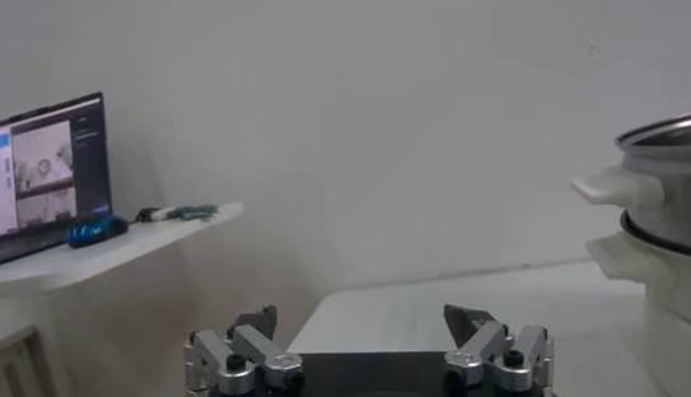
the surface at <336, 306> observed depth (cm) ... 70.4
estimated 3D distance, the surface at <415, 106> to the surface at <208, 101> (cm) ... 38.2
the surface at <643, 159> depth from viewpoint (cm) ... 30.1
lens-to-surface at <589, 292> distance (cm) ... 56.4
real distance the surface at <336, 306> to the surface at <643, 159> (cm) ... 50.9
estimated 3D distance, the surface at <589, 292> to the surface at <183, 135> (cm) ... 73.1
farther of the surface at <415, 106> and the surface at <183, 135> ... surface at <183, 135>
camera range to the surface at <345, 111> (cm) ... 72.4
